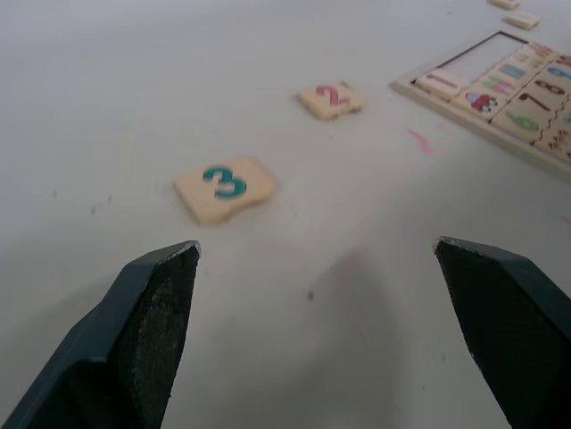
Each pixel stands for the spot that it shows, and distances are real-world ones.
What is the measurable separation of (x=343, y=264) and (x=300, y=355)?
0.039 metres

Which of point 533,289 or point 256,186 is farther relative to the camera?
point 256,186

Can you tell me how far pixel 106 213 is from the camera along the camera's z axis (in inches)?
5.25

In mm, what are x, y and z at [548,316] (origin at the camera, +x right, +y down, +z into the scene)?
(45, 18, 60)

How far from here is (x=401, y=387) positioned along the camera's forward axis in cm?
10.6

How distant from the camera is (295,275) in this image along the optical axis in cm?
12.7

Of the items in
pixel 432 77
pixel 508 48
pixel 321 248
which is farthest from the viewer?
pixel 508 48

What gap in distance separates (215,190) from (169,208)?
0.020 m

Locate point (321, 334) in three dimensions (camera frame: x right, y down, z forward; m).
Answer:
(0.011, 0.039, 0.114)

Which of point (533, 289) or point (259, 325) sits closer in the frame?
point (533, 289)

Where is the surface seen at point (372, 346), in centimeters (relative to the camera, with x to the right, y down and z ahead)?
(2.8, 4.3, 11.4)

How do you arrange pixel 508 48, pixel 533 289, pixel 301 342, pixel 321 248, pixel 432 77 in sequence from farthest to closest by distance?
pixel 508 48 > pixel 432 77 > pixel 321 248 > pixel 301 342 > pixel 533 289

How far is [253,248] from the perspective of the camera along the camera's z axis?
13.3cm

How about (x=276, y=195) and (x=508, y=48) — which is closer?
(x=276, y=195)

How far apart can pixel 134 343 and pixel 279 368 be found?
0.182 ft

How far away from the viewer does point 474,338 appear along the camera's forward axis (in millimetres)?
84

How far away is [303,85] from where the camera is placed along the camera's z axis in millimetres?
220

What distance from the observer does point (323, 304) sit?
12.1 centimetres

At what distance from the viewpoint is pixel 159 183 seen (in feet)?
0.483

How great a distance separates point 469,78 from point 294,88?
0.139 metres

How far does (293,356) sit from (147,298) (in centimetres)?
5.7

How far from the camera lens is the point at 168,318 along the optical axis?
2.99 inches

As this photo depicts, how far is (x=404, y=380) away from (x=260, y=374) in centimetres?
4.4
